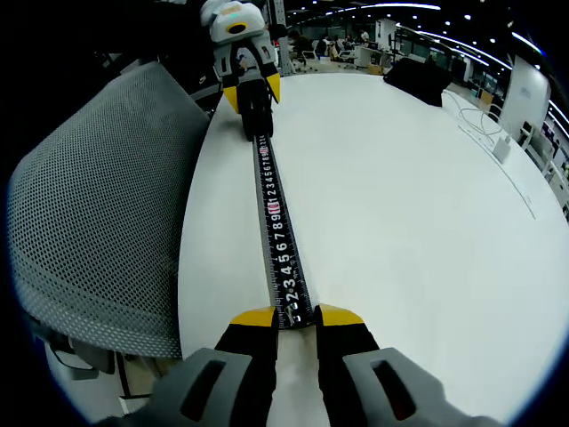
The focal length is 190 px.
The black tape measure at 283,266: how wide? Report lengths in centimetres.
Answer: 2.7 cm
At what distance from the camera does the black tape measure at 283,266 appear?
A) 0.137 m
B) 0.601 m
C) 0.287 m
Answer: A
